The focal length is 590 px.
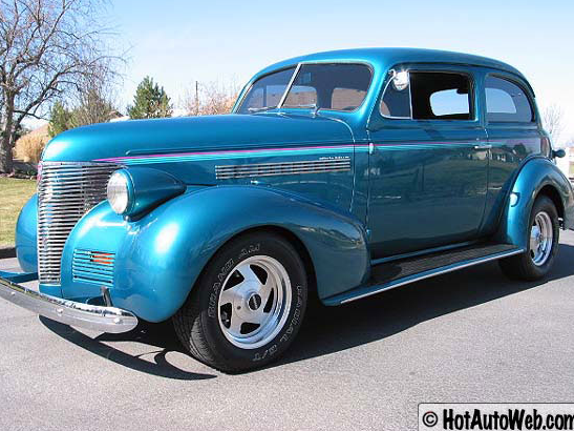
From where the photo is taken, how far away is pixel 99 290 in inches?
128

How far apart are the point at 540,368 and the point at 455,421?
913 millimetres

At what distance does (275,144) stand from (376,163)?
2.77 feet

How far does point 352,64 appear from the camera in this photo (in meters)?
4.56

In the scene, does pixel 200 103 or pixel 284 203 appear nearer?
pixel 284 203

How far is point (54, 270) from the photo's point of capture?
3.53 m

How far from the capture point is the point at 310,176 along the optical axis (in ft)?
12.6

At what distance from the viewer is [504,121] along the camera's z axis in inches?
212

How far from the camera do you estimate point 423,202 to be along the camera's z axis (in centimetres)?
451

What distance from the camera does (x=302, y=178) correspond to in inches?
150

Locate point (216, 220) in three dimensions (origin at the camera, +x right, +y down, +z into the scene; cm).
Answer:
(-37, 2, 308)

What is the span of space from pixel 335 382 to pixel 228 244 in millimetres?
935

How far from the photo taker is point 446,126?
4755mm

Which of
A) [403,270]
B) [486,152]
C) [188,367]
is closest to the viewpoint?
[188,367]

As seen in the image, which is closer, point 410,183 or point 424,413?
point 424,413

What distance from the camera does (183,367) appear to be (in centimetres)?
338

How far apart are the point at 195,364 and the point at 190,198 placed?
987 millimetres

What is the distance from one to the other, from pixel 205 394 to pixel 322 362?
78 centimetres

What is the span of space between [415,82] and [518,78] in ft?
5.57

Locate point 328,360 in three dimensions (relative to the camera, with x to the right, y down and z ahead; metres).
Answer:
(0.25, 0.85, 3.51)

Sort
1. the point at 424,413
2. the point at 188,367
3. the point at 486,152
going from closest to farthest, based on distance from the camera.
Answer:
the point at 424,413, the point at 188,367, the point at 486,152

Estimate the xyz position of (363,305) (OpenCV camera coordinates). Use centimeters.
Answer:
(61, 72, 475)

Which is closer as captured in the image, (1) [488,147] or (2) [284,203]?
(2) [284,203]
